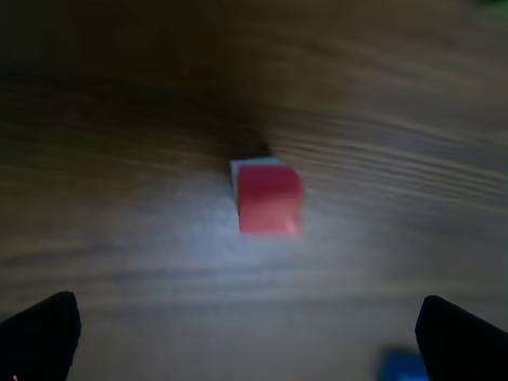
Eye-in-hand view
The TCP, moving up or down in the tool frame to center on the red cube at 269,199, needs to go 0.2 centimetres up.
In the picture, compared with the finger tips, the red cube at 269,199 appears higher.
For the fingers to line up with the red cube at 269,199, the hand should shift 0.7 centimetres to the right.
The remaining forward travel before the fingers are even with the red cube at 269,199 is 6.3 centimetres.
